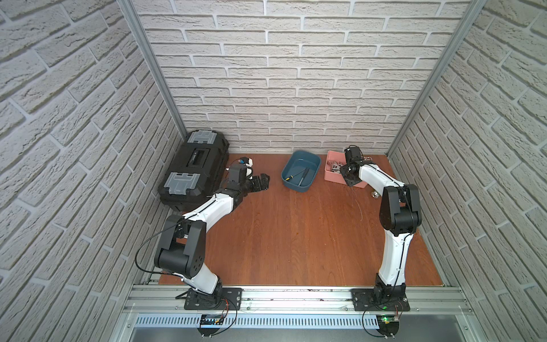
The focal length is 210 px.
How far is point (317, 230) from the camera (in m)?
0.928
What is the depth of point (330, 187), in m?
1.080
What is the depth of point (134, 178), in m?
0.771
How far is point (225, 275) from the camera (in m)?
0.815
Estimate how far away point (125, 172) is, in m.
0.721
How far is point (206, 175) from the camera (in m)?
0.906
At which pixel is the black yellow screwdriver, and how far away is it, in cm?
(290, 177), 110.2 cm
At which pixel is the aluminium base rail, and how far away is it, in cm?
(284, 302), 76.5 cm
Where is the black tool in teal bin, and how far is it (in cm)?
(304, 170), 114.1 cm
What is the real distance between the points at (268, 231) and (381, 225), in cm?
48.3
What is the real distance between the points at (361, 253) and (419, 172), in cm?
50.0
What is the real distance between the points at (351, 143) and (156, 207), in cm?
106.9
